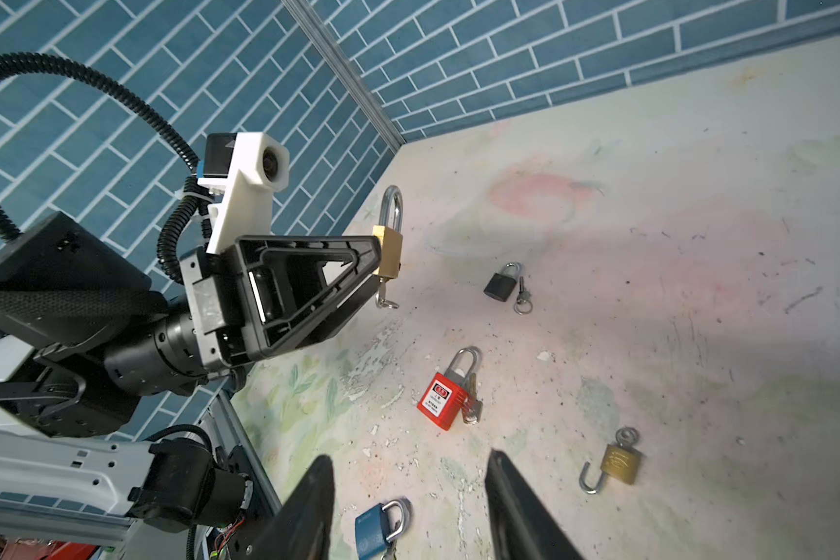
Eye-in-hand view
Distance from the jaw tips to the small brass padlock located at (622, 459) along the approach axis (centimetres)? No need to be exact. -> approximately 10 centimetres
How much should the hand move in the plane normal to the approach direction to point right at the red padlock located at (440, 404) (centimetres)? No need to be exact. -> 4 centimetres to the right, then 18 centimetres down
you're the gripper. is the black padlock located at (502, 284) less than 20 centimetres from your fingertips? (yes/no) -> no
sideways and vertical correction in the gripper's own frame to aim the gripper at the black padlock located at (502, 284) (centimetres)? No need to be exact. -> 12 centimetres to the right, then 10 centimetres down
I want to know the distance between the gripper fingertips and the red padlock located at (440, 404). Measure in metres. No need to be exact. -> approximately 0.27 metres
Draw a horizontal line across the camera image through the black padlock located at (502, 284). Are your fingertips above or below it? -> below
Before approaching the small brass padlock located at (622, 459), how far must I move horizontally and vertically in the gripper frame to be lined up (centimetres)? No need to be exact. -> 17 centimetres to the right, then 14 centimetres down
